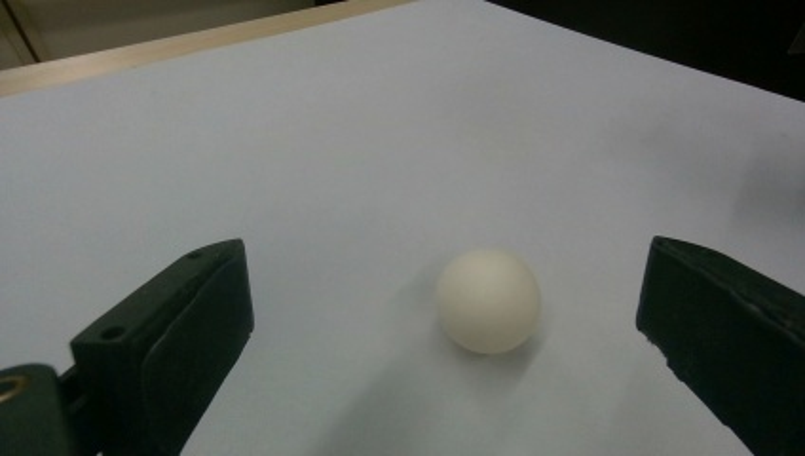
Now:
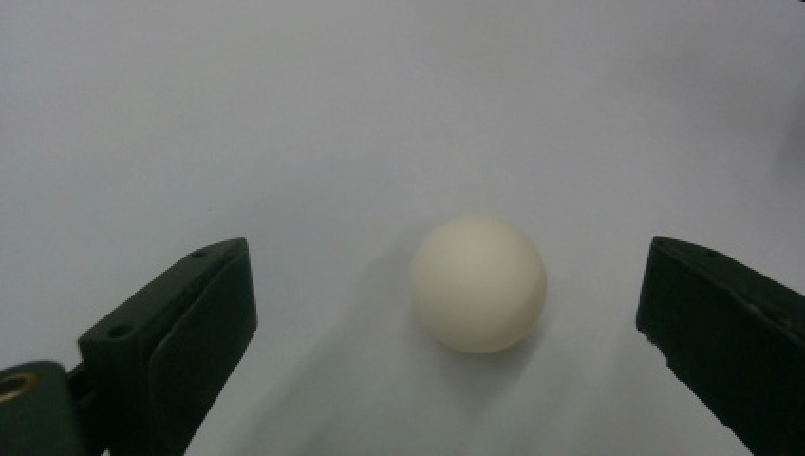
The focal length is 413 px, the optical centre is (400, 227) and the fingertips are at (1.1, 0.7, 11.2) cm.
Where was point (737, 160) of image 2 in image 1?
[703, 209]
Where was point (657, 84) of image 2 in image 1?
[634, 151]
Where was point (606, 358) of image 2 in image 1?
[599, 363]
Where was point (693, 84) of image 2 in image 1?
[664, 151]
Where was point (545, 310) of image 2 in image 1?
[541, 326]
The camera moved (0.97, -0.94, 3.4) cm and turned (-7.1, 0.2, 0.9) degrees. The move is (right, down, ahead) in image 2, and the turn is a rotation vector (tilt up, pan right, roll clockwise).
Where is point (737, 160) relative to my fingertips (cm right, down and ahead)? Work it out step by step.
Match in image 1: (703, 209)
Lens distortion: small
Corrected for the turn = (703, 209) rotated by (7.1, -0.2, -0.9) degrees = (704, 152)
Parallax in x = 704 − 737 = -33 px
Pixels from centre = 704 − 400 = 304 px
Depth = (focal length × move right − pixels from centre × move ahead) / parallax = (413 × 0.97 − 304 × 3.4) / (-33) = (400.61 − 1033.6) / (-33) = -632.99 / (-33) = 19.2 cm
Right of the camera ≈ 15.9 cm
Down from the camera ≈ -3.1 cm
Offset = (right, down, depth) − fingertips = (15.9, -3.1, 19.2) − (1.1, 0.7, 11.2) = (14.8, -3.8, 8.0) cm
Between the fingers? no
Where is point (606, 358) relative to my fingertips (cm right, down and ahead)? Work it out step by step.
Match in image 1: (599, 363)
Lens distortion: small
Corrected for the turn = (599, 363) rotated by (7.1, -0.2, -0.9) degrees = (593, 305)
Parallax in y = 305 − 358 = -53 px
Pixels from centre = 305 − 227 = 78 px
Depth = (focal length × move down − pixels from centre × move ahead) / parallax = (413 × (-0.94) − 78 × 3.4) / (-53) = (-388.22 − 265.2) / (-53) = -653.42 / (-53) = 12.3 cm
Right of the camera = (x − centre x) × depth / focal length = (606 − 400) × 12.3 / 413 = 6.1 cm
Down from the camera = (y − centre y) × depth / focal length = (358 − 227) × 12.3 / 413 = 3.9 cm
Offset = (right, down, depth) − fingertips = (6.1, 3.9, 12.3) − (1.1, 0.7, 11.2) = (5.0, 3.2, 1.1) cm
Between the fingers? no
